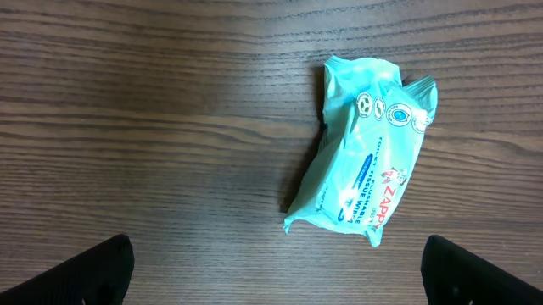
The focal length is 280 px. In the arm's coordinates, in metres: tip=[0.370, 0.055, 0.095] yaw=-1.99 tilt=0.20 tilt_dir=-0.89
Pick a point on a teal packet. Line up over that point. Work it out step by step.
Teal packet: pixel (379, 113)
Going straight down, the gripper lands at: (258, 160)
Gap right in the picture ≈ 0.068 m
Gap up in the picture ≈ 0.038 m
Picture right, in the arm's axes = (cos(yaw), sin(yaw)) = (cos(-1.99), sin(-1.99)) = (-0.407, -0.913)
Picture up, in the arm's axes = (-sin(yaw), cos(yaw)) = (0.913, -0.407)
Move = gap right × picture right + gap up × picture up = 0.068 × (-0.407, -0.913) + 0.038 × (0.913, -0.407) = (0.007, -0.078) m
Target = tip + move = (0.370, 0.055) + (0.007, -0.078) = (0.377, -0.023) m
Distance to move = √(0.007² + (-0.078)²) = 0.078 m
Already lined up (within 0.02 m)? 0.078 ≥ 0.02, so no
